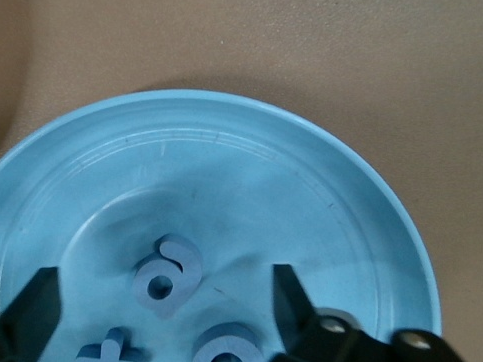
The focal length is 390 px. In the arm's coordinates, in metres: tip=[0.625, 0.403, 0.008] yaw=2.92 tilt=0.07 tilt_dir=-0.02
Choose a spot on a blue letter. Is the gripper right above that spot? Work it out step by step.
Blue letter: pixel (166, 274)
Spot straight below the gripper: (165, 274)
Offset right in the picture ≈ 0.000 m
Offset up in the picture ≈ 0.000 m
Picture right, in the arm's axes = (cos(yaw), sin(yaw)) = (cos(2.92), sin(2.92)) = (-0.976, 0.220)
Picture up, in the arm's axes = (-sin(yaw), cos(yaw)) = (-0.220, -0.976)
Move = offset right × picture right + offset up × picture up = 0.000 × (-0.976, 0.220) + 0.000 × (-0.220, -0.976) = (0.000, 0.000) m
Goal = tip + move = (0.625, 0.403) + (0.000, 0.000) = (0.625, 0.403) m
Distance to move = √(0.000² + 0.000²) = 0.000 m
Lined up (within 0.02 m)? 0.000 < 0.02, so yes
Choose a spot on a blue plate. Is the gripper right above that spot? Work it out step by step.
Blue plate: pixel (349, 193)
Spot straight below the gripper: (165, 274)
Offset right in the picture ≈ 0.074 m
Offset up in the picture ≈ 0.036 m
Picture right, in the arm's axes = (cos(yaw), sin(yaw)) = (cos(2.92), sin(2.92)) = (-0.976, 0.220)
Picture up, in the arm's axes = (-sin(yaw), cos(yaw)) = (-0.220, -0.976)
Move = offset right × picture right + offset up × picture up = 0.074 × (-0.976, 0.220) + 0.036 × (-0.220, -0.976) = (-0.080, -0.019) m
Goal = tip + move = (0.625, 0.403) + (-0.080, -0.019) = (0.545, 0.384) m
Distance to move = √((-0.080)² + (-0.019)²) = 0.082 m
Lined up (within 0.02 m)? 0.082 ≥ 0.02, so no
